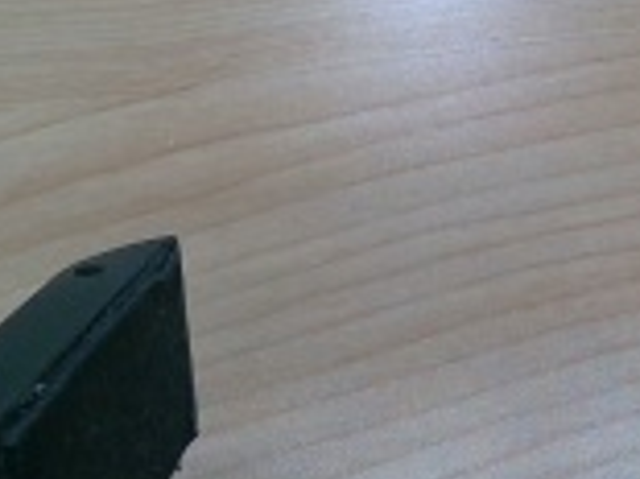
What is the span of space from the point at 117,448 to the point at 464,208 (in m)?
0.075

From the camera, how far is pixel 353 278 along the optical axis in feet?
0.433

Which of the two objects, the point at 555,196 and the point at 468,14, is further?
the point at 468,14

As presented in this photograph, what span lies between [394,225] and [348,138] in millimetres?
20

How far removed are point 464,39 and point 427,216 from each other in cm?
4.3

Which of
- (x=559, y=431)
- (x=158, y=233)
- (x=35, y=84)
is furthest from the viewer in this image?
(x=35, y=84)

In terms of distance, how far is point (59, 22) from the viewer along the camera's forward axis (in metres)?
0.169

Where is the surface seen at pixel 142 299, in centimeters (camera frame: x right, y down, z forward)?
(-1.6, 0.6, 8.5)

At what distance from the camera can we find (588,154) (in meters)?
0.145

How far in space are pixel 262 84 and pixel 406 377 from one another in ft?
0.204

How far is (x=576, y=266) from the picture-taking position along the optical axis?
0.132 m

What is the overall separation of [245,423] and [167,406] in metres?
0.028

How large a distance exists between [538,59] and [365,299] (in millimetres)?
61

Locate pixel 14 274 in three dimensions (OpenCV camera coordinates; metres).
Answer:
(-0.043, 0.005, 0.135)

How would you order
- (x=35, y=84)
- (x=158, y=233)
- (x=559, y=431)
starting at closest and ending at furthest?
1. (x=559, y=431)
2. (x=158, y=233)
3. (x=35, y=84)

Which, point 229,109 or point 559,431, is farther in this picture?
point 229,109

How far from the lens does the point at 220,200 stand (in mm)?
142

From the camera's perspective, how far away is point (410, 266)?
0.133m

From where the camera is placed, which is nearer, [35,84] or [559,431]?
[559,431]

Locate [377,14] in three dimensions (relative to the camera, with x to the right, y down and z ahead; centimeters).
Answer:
(1.1, -4.2, 16.9)

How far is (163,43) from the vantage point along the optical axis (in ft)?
0.541

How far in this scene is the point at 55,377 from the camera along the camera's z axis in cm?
7.2

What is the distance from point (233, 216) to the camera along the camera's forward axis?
0.140 m
